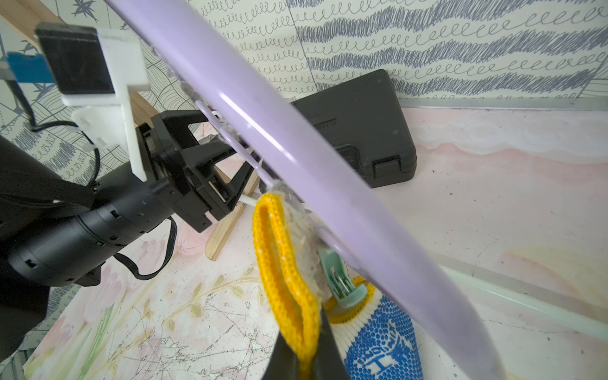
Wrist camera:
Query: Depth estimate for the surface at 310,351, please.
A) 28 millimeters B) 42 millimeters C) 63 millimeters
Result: C
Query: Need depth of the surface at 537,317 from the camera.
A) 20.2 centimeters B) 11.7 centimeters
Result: A
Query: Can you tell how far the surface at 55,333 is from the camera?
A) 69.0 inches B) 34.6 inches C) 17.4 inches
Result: C
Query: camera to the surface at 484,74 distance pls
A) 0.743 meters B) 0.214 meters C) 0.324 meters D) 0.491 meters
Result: C
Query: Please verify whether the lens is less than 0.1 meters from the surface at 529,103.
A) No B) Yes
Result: A
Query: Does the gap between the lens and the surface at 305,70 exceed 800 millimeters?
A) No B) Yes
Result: A
